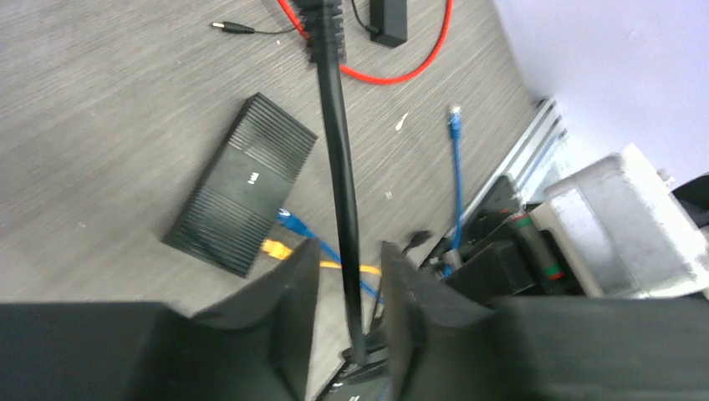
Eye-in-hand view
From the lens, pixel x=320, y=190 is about 360 mm away.
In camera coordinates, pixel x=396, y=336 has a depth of 85 mm.
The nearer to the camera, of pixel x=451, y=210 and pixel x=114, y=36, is pixel x=114, y=36.
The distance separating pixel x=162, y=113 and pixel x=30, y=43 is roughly 84 mm.
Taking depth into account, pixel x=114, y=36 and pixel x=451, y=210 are 396 mm apart.
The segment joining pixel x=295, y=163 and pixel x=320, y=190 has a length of 54 mm.
